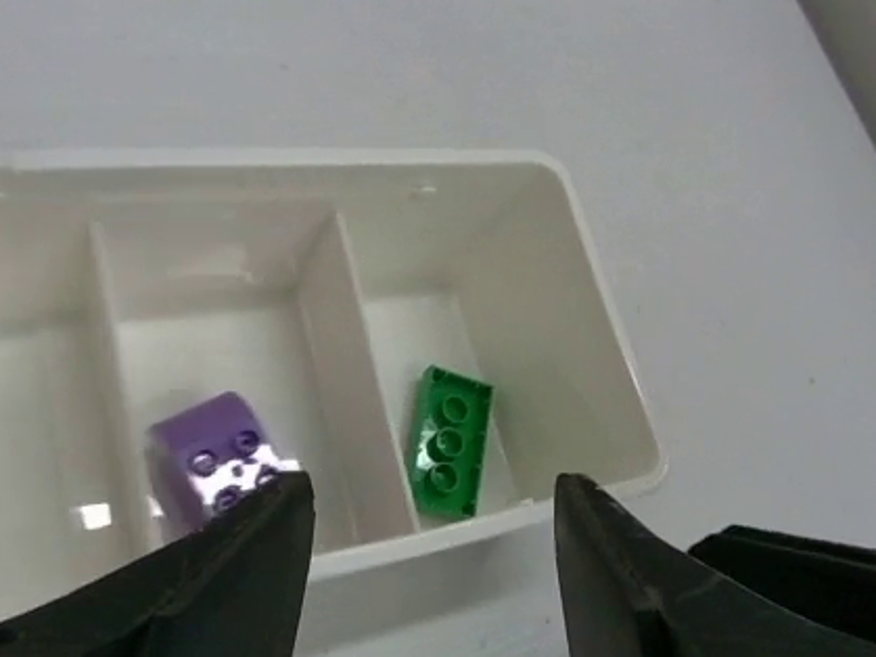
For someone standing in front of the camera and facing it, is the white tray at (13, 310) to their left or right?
Right.

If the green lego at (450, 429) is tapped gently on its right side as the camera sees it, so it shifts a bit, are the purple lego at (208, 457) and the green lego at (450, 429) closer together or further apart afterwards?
Closer together.

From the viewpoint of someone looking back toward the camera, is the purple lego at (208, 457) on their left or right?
Right.

